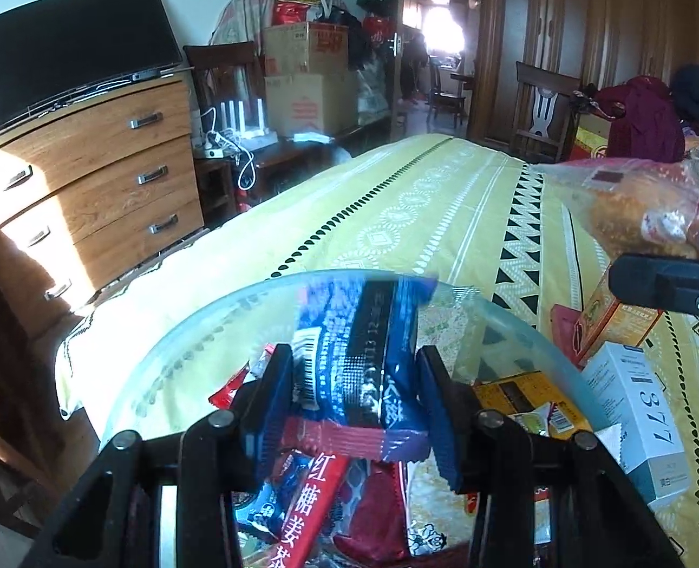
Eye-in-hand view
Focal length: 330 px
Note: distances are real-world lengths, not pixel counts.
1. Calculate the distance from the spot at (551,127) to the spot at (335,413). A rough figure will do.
2.01 m
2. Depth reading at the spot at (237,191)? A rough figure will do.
1.21 m
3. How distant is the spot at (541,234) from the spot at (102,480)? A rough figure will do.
0.76 m
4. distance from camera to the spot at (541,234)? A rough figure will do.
0.62 m
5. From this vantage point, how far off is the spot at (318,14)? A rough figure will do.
1.26 m
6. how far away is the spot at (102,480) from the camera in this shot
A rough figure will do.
0.05 m
